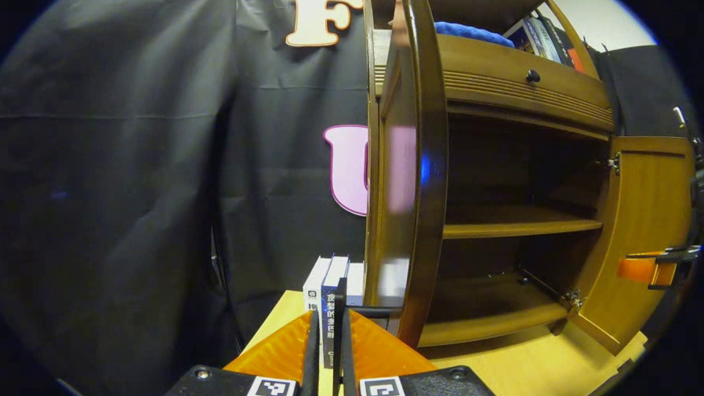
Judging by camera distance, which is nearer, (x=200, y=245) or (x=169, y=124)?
(x=169, y=124)

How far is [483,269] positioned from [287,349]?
2.805 ft

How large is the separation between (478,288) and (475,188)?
0.354 metres

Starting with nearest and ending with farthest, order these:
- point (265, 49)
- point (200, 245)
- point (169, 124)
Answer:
point (169, 124) < point (200, 245) < point (265, 49)

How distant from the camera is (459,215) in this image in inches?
19.98

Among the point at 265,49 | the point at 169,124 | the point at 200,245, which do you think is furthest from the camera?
the point at 265,49

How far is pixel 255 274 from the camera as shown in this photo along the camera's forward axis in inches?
27.75

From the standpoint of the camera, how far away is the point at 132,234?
31.2 centimetres

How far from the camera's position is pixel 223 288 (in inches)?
24.82

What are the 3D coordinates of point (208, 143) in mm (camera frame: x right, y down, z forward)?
(-318, -141, 483)

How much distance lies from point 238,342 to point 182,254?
0.497 meters

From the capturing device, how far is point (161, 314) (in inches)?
14.12

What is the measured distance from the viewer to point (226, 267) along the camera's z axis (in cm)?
63.0

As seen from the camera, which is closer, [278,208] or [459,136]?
[459,136]

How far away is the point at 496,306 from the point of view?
1.811 ft

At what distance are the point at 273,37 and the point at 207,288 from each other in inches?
36.05

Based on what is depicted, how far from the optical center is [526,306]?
1.668ft

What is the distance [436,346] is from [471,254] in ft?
1.171

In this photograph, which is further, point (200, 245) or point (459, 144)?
point (459, 144)

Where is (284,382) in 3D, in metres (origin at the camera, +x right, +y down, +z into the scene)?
(-0.021, 0.070, 0.060)

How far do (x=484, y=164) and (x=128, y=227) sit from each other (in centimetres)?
87.1

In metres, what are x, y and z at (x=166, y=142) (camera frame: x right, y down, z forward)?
(-0.353, -0.123, 0.375)

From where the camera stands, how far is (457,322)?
1.724 feet
